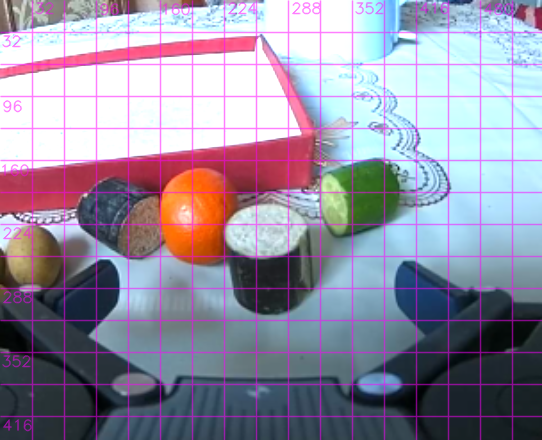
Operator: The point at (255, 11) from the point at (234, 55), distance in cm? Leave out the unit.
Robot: 29.3
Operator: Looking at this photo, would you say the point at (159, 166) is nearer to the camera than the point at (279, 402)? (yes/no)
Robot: no
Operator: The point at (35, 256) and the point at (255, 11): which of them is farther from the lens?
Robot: point at (255, 11)
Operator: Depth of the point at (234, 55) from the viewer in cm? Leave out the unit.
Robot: 36.3
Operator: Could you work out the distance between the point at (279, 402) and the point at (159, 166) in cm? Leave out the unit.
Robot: 17.4
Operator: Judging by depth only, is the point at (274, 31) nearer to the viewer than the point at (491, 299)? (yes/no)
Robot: no
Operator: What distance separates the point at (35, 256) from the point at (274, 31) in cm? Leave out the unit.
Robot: 36.0
